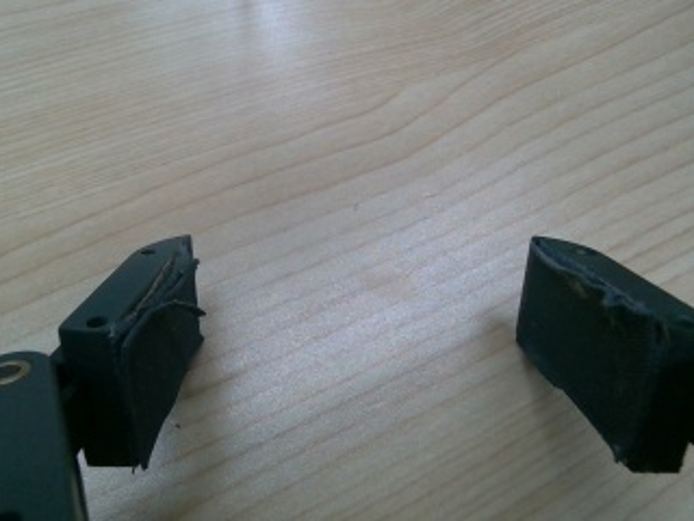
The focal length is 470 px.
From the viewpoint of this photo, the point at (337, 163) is 13cm away.
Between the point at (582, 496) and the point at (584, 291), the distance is 5cm.
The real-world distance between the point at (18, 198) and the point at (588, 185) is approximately 15cm.
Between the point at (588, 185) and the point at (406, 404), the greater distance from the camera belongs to the point at (588, 185).
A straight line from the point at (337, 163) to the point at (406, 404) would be 7cm long.
